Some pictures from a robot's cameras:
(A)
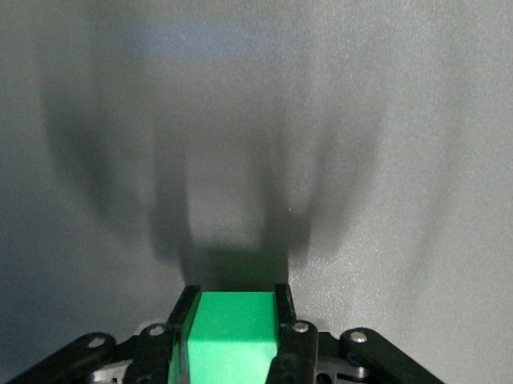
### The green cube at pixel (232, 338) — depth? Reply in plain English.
It's 12.2 cm away.

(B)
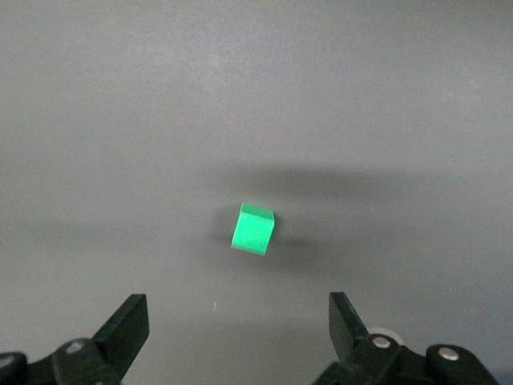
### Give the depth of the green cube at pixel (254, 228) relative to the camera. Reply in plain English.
Approximately 29.6 cm.

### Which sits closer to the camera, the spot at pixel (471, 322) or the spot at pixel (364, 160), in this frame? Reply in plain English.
The spot at pixel (364, 160) is closest.

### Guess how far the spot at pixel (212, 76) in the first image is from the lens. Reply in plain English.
Approximately 13.3 cm.

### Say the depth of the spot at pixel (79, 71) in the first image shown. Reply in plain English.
Somewhere near 13.8 cm.

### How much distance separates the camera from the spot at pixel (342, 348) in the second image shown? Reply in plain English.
The spot at pixel (342, 348) in the second image shown sits about 12.7 cm away.

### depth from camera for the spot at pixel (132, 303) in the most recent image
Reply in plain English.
The camera is 13.8 cm from the spot at pixel (132, 303) in the most recent image.

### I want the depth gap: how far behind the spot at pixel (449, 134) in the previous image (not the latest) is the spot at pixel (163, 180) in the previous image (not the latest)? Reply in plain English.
The spot at pixel (163, 180) in the previous image (not the latest) is farther by 2.0 cm.

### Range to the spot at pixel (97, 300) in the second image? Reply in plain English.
The spot at pixel (97, 300) in the second image sits about 35.4 cm away.

